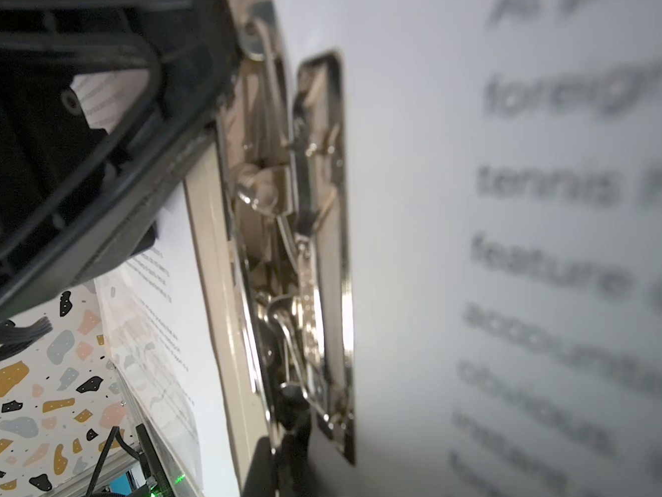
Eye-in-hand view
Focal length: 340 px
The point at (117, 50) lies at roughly 5.8cm from the camera.
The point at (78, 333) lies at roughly 52.2cm from the camera.
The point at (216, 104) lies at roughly 6.1cm from the camera.
